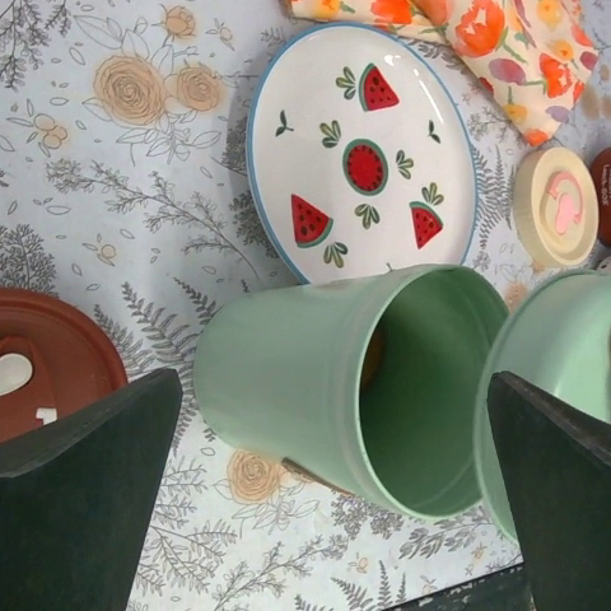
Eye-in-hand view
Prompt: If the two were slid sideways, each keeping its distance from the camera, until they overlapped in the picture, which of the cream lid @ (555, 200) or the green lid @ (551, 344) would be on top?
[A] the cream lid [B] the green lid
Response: [B] the green lid

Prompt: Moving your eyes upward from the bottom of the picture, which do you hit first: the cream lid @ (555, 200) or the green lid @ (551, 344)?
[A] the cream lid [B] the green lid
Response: [B] the green lid

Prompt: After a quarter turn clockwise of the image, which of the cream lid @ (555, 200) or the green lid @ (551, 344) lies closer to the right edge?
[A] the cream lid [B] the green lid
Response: [A] the cream lid

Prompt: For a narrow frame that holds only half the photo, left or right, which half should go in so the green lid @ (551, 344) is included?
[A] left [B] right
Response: [B] right

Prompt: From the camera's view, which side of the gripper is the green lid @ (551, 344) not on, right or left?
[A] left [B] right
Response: [A] left

